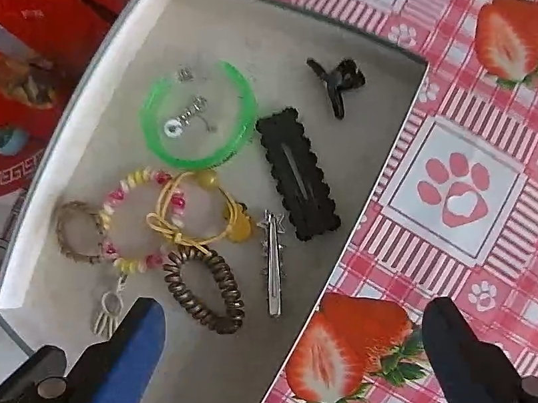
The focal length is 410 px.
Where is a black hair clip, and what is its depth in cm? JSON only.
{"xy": [294, 165], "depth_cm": 24.8}
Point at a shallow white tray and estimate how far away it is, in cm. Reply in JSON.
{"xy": [208, 385], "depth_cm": 24.2}
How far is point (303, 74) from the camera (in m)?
0.258
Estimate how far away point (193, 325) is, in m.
0.249
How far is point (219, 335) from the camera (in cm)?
24.5
